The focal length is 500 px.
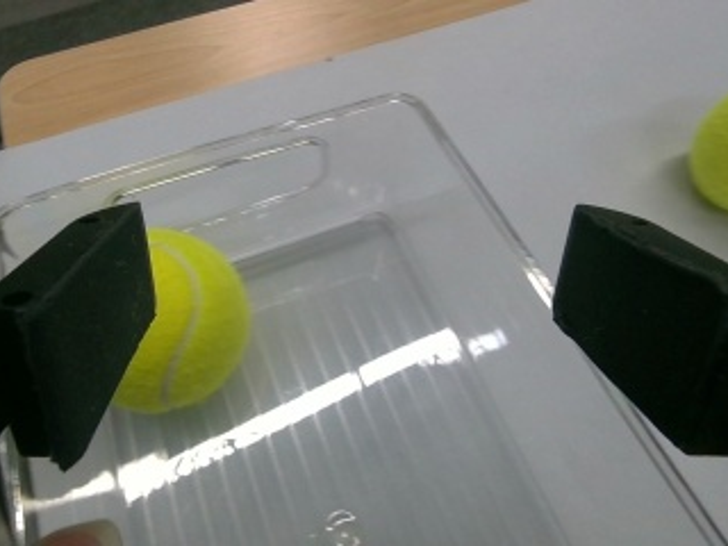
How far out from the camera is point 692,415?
0.244 feet

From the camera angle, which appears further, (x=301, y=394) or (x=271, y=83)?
(x=271, y=83)

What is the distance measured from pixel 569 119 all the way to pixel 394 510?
0.229 metres

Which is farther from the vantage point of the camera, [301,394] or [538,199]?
[538,199]

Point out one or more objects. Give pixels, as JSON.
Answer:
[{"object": "clear tray", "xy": [478, 342]}]

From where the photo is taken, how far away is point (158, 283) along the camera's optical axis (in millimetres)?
159

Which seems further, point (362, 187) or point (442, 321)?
point (362, 187)

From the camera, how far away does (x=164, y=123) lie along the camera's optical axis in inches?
10.83

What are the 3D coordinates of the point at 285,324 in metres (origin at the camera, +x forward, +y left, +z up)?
(0.215, 0.035, -0.023)

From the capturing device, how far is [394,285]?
22.9 cm

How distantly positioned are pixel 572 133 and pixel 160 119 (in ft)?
0.766

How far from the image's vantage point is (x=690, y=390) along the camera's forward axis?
74 millimetres

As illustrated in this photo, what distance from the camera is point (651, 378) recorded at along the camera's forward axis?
0.081 metres

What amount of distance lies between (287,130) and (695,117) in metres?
0.231

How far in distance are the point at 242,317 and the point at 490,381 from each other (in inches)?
4.27

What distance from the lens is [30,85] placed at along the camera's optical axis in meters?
0.310

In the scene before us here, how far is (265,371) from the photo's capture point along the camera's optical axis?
205 millimetres

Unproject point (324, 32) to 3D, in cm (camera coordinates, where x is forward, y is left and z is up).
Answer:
(34.7, 2.9, 17.0)
